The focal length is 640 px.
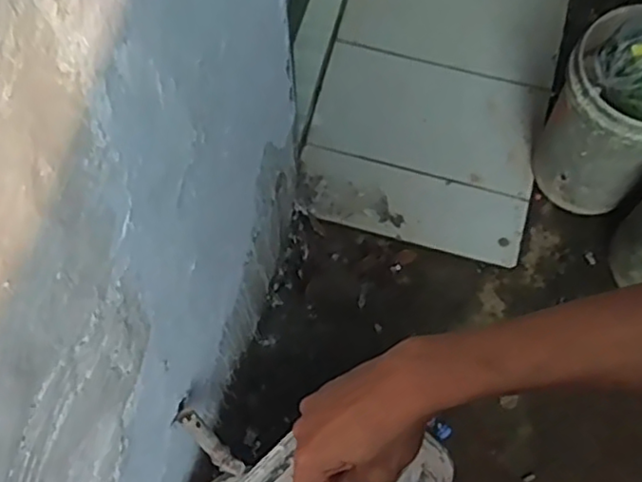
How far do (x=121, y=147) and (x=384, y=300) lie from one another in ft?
3.905

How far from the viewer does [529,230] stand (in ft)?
5.893

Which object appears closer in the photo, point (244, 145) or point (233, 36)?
point (233, 36)

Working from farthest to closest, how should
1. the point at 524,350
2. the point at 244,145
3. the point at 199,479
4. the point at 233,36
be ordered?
1. the point at 199,479
2. the point at 244,145
3. the point at 233,36
4. the point at 524,350

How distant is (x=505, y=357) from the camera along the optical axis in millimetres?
369

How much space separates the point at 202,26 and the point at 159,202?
20.3 centimetres

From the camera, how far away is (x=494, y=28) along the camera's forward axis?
2.247m

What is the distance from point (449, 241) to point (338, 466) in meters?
1.410

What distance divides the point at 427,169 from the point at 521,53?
649 mm

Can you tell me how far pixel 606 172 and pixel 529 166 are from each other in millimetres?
234

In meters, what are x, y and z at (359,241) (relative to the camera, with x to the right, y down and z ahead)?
(0.104, 0.013, 1.753)

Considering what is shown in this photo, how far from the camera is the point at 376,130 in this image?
6.291 feet

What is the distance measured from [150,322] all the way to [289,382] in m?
0.877

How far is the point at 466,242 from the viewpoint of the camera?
175.2 cm

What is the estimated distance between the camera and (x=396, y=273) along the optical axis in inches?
68.20

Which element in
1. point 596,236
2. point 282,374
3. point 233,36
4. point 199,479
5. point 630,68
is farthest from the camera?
point 596,236

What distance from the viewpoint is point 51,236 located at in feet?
1.687

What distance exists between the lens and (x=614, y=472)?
147.3cm

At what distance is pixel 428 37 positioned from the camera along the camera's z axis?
2.309 m

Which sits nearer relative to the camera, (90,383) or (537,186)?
(90,383)

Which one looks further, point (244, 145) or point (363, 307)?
point (363, 307)

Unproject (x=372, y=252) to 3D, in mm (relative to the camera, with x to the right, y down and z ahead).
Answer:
(139, 40, 1748)

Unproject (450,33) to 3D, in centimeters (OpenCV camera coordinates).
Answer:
(42.9, -66.2, 228.7)
